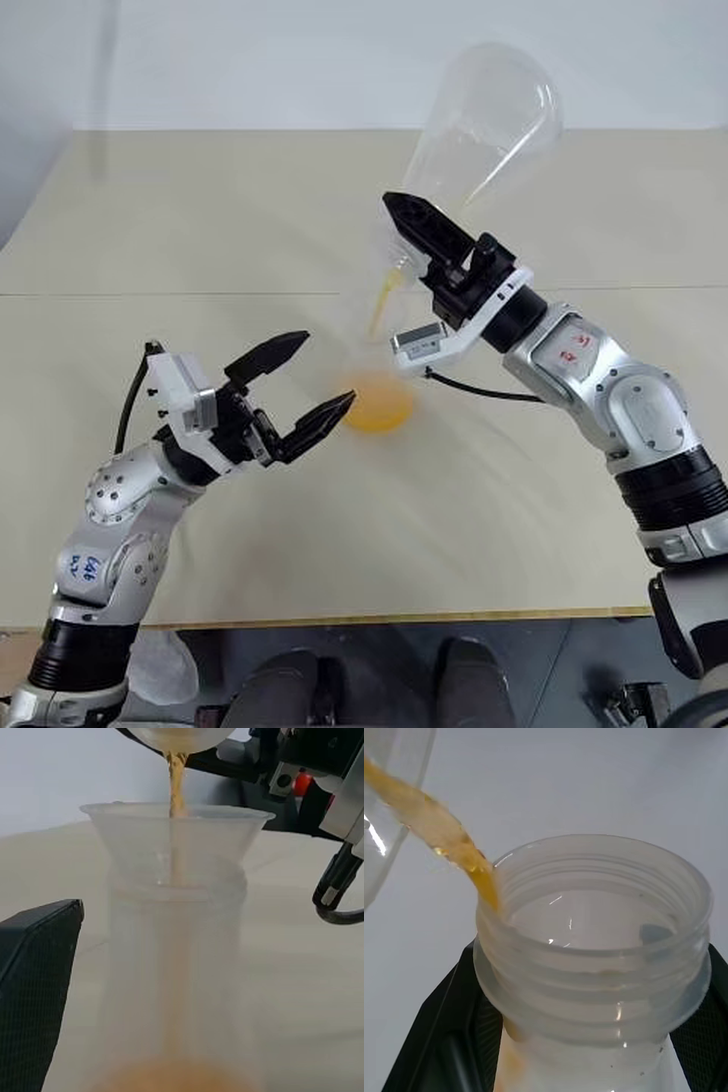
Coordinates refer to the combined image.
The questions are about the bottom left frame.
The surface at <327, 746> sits 5.8 inches from the camera.
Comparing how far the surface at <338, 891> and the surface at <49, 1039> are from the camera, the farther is the surface at <338, 891>.
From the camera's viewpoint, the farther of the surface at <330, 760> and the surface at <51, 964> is the surface at <330, 760>.
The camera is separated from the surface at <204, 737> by 6.3 inches.
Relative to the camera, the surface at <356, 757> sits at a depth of 5.7 inches.
